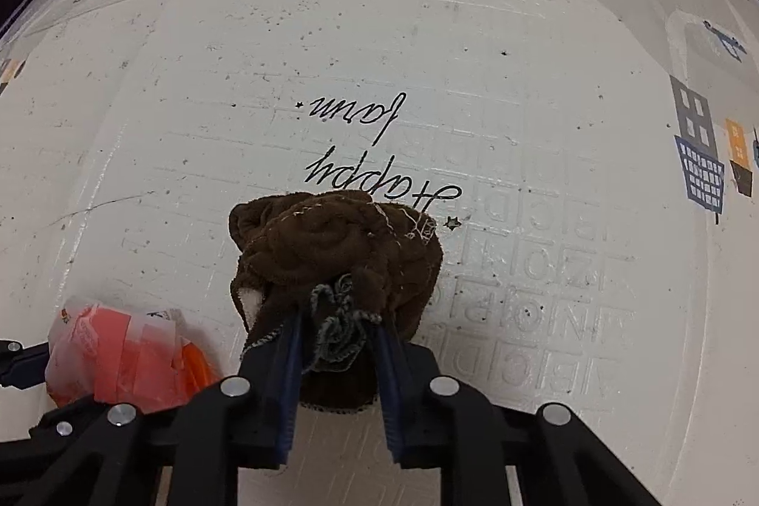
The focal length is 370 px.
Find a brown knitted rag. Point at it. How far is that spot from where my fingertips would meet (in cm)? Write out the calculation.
Where the fingertips would meet: at (340, 326), depth ≈ 12.9 cm
Brown knitted rag: at (343, 258), depth ≈ 12.1 cm
Forward = object depth − fingertip depth = 12.1 − 12.9 = -0.8 cm
Right of the fingertips ≈ 0.1 cm
Down from the fingertips ≈ -2.5 cm
Straight-line distance = √(forward² + right² + down²) = √((-0.8)² + 0.1² + (-2.5)²) = 2.6 cm
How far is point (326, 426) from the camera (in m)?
0.155
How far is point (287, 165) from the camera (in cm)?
20.6
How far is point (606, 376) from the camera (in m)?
0.135
